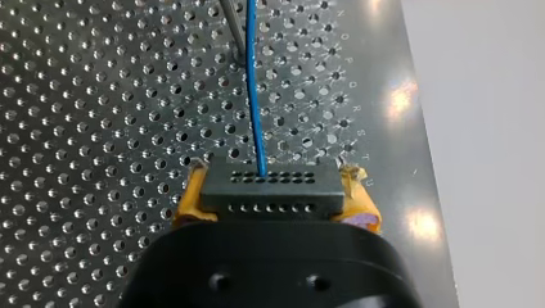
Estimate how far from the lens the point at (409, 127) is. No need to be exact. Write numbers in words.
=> Thirty-one centimetres
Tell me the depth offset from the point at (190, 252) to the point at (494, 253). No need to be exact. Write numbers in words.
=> Twenty-two centimetres
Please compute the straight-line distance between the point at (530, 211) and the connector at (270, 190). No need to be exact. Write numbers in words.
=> Twenty-seven centimetres
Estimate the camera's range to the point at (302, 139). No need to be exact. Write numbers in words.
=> Thirty-one centimetres
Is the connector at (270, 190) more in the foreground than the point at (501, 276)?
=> Yes
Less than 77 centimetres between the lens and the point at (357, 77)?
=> Yes
